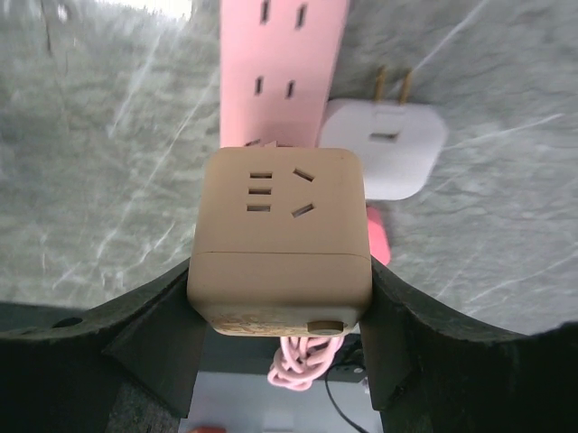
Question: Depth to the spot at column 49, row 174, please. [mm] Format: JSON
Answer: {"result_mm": 205}

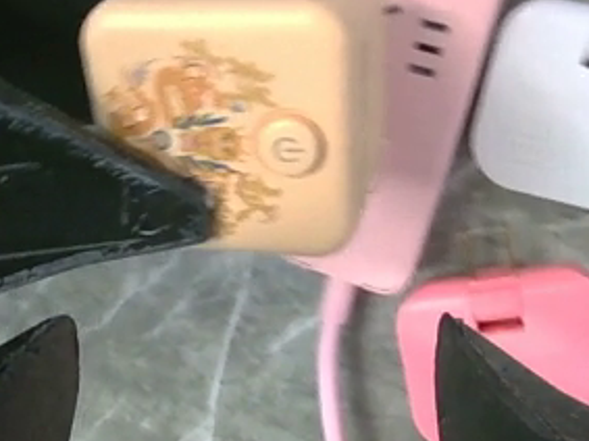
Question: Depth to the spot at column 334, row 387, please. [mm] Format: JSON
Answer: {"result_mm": 272}

